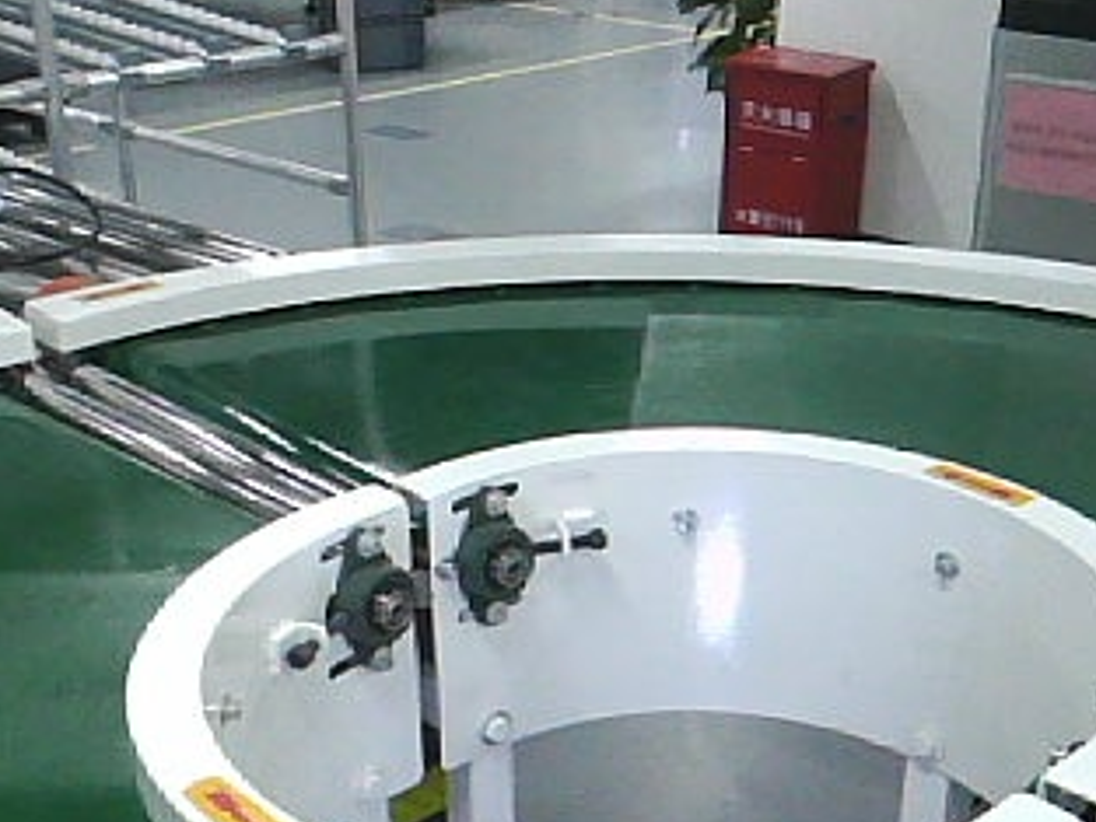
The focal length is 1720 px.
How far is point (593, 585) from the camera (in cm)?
131.4
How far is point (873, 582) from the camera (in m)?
1.27
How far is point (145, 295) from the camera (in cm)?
162.3
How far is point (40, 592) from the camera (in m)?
1.16
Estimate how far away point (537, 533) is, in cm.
127.1
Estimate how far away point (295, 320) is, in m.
1.68
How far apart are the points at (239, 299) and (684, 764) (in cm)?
101.7
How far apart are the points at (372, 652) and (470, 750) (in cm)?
15.5
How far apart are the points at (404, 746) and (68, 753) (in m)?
0.33
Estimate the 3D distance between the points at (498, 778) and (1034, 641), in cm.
42.7
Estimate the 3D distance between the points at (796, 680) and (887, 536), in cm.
15.3
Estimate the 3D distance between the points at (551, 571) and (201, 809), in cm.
48.1
